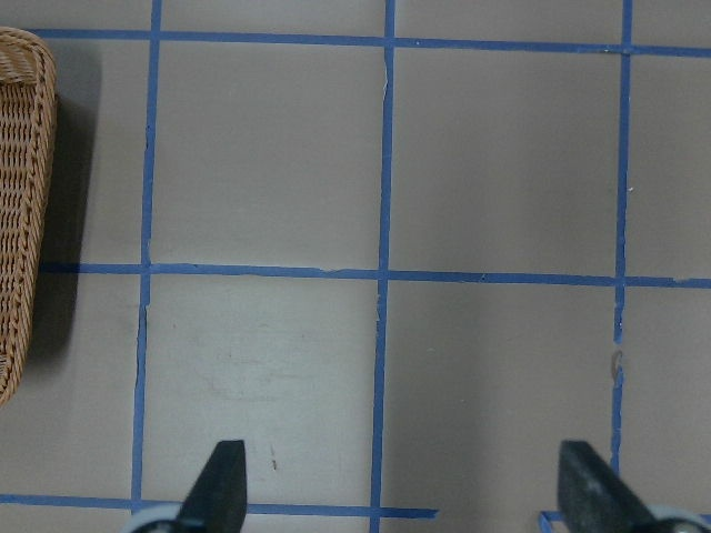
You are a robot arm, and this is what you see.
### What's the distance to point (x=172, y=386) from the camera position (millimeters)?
520 mm

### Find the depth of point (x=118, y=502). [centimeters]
51.7 cm

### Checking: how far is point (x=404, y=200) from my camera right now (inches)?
20.7 in

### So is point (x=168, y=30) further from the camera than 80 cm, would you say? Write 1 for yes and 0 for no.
0

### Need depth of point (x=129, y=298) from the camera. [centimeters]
52.2 cm

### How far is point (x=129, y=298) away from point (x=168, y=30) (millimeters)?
277 mm

